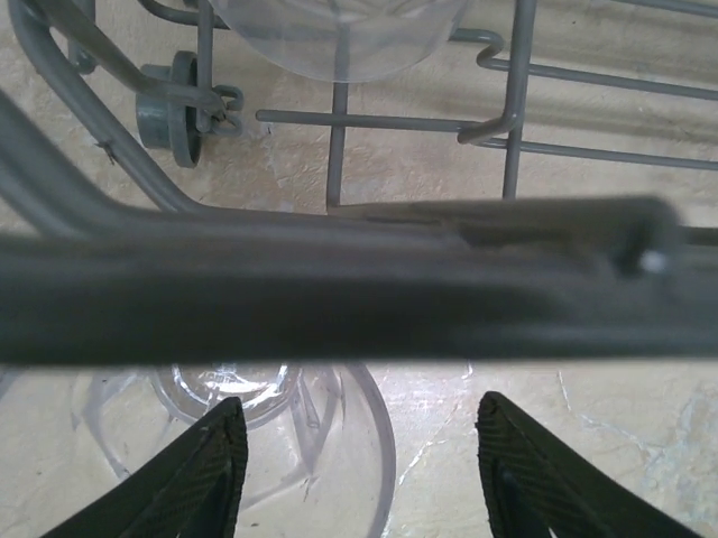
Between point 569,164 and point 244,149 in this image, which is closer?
point 244,149

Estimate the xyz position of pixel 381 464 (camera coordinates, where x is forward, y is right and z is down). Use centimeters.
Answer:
(19.0, 1.2, 8.7)

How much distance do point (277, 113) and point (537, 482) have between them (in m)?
0.144

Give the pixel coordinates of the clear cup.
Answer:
(303, 437)

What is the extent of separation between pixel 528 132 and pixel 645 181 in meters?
0.063

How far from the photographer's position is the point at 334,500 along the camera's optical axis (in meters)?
0.188

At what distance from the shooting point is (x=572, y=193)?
19.2 centimetres

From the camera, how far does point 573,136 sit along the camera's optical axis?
0.621 feet

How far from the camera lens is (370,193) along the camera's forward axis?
0.176 m

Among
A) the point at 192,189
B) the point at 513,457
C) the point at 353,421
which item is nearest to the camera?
the point at 513,457

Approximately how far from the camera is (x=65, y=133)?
154 millimetres

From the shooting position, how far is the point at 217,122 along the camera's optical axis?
0.149 m

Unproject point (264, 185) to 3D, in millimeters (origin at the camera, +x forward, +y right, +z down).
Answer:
(168, -35, -31)

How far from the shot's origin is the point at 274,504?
7.21 inches

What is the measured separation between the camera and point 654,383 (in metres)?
0.211

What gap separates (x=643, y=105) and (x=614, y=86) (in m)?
0.017

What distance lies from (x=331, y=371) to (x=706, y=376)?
0.189 m

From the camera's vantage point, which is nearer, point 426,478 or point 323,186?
point 323,186
